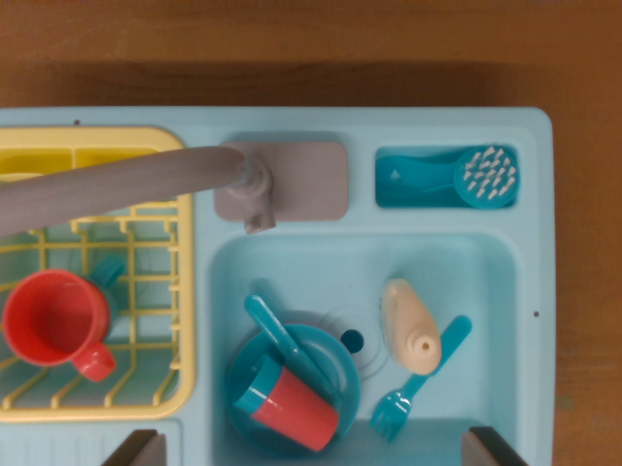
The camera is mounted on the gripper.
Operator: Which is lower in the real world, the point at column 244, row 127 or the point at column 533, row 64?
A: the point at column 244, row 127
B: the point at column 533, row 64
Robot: B
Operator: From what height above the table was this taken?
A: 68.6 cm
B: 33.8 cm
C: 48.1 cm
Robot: C
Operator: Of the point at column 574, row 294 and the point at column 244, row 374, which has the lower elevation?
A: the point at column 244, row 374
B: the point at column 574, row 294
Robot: B
